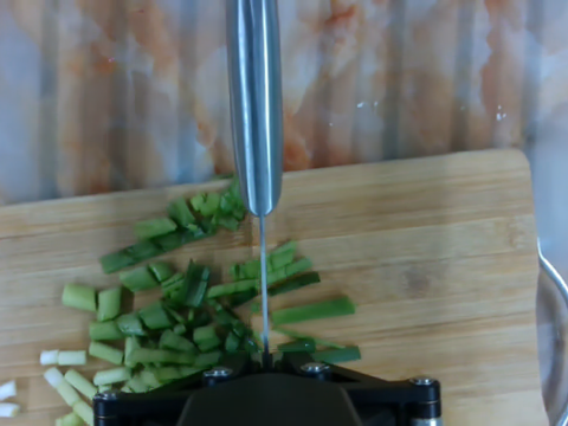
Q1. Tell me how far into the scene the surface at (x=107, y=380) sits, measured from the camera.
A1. Depth: 0.296 m.

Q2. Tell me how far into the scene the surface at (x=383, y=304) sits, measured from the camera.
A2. Depth: 0.305 m.

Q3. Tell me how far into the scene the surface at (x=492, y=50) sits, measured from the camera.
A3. Depth: 0.316 m.

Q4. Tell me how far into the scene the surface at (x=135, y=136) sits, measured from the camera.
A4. Depth: 0.315 m.

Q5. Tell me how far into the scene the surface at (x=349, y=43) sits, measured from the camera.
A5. Depth: 0.314 m.

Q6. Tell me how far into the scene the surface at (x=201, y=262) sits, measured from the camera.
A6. Depth: 0.302 m.

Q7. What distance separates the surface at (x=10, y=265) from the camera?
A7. Approximately 0.299 m.

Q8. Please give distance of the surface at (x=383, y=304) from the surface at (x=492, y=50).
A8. ~0.160 m

